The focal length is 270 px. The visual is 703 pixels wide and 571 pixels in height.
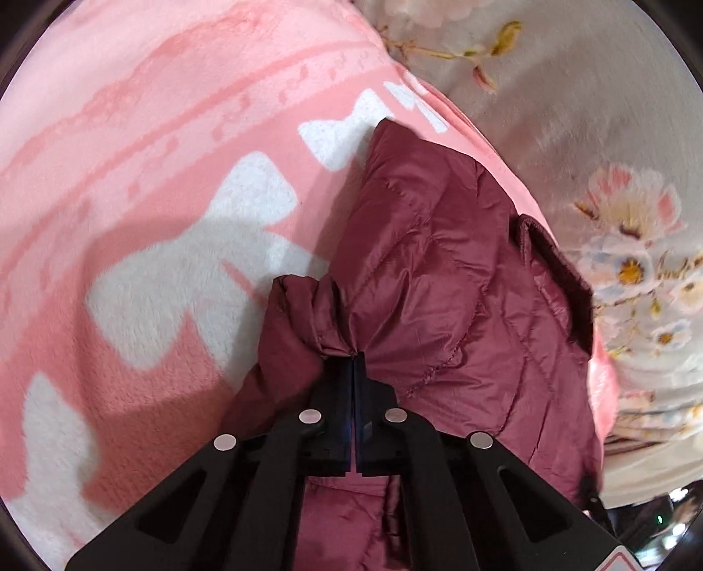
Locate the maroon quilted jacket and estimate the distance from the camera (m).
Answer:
(439, 281), 0.128 m

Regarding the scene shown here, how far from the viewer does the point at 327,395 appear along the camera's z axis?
3.42 inches

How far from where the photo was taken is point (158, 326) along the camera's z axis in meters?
0.08

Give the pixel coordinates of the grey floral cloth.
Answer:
[615, 131]

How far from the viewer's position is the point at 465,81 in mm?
268

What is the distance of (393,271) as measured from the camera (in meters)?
0.12

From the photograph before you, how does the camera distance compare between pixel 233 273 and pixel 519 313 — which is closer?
pixel 233 273

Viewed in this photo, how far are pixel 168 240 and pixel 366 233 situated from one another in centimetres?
8.7

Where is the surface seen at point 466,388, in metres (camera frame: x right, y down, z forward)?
(0.058, 0.047, 0.124)

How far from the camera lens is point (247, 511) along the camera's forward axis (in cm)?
4.1

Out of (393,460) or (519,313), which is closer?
(393,460)

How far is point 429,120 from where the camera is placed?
0.816 ft

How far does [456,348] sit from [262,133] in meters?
0.16

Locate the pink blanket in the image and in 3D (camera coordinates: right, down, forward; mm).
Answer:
(175, 185), at (-81, -50, 98)

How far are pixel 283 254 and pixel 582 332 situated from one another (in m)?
0.40

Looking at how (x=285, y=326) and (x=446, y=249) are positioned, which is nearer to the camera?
(x=285, y=326)

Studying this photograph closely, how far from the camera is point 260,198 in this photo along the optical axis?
122 millimetres

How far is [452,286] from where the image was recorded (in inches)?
5.21

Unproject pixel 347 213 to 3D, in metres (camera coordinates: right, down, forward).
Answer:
(-0.003, -0.047, 0.152)

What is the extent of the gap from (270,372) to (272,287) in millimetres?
35
